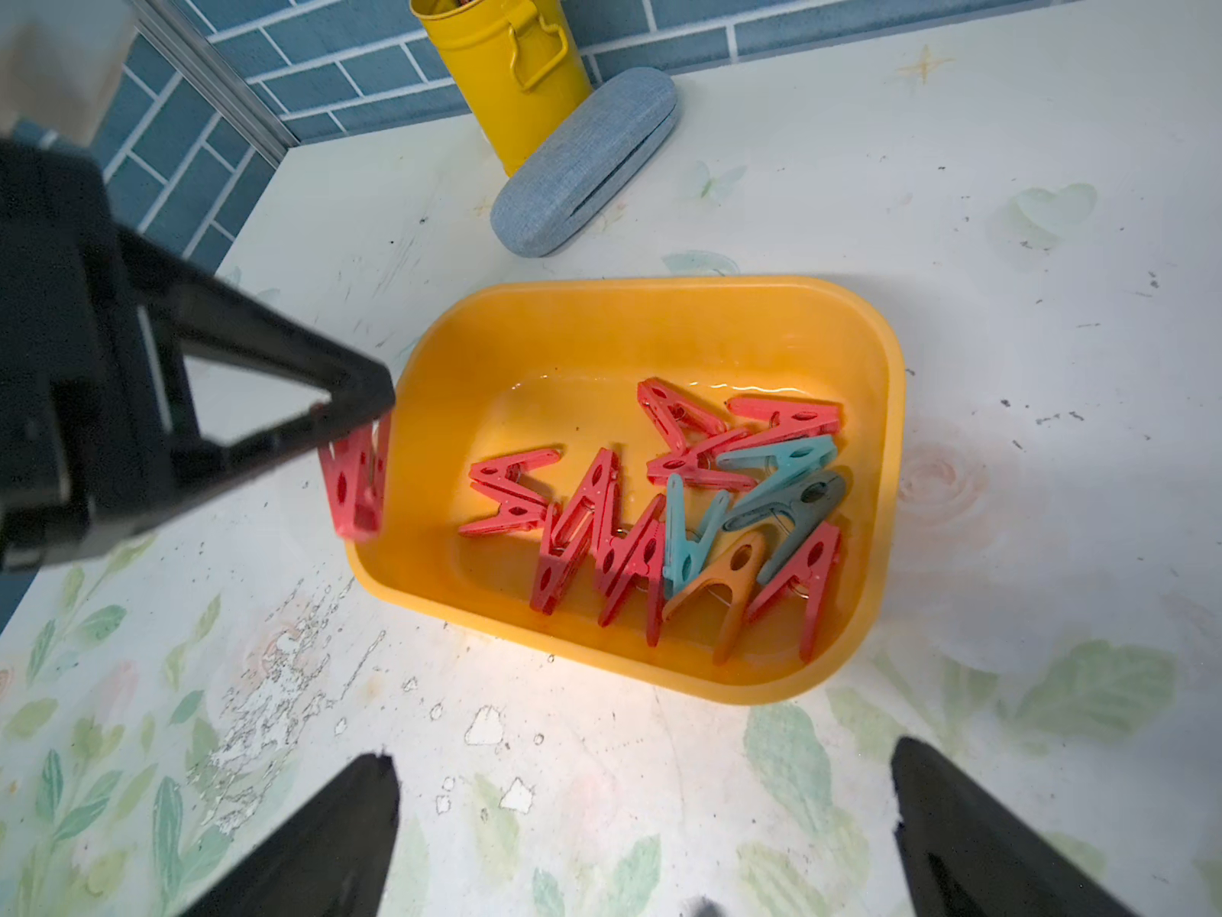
Query: Which one is less deep in the scene, the grey-blue case or the light teal clothespin near (798, 456)?
Result: Pretty sure it's the light teal clothespin.
Query: Quick question, how long is the grey-blue case, in m? Round it.
Result: My estimate is 0.16 m.
Query: In this picture, how far from the camera is the orange clothespin near (732, 571), in m? Round it.
Result: It's about 0.24 m away.
Query: How far should the jaws open to grab the grey-blue case, in m? Round it.
Result: About 0.06 m across.
